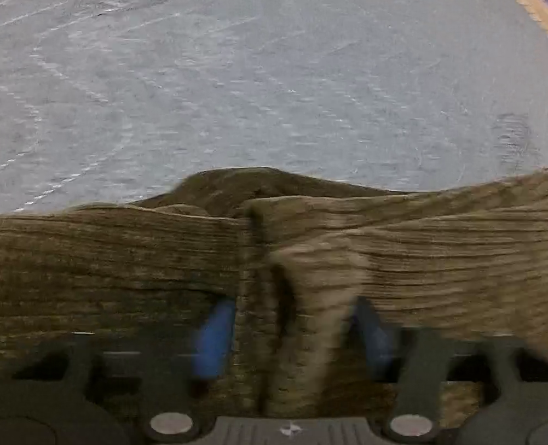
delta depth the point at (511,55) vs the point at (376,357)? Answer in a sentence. The point at (511,55) is more remote from the camera than the point at (376,357) by 446 millimeters.
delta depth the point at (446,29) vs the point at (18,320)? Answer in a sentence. The point at (446,29) is more remote from the camera than the point at (18,320) by 363 millimeters.
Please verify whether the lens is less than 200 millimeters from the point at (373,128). no
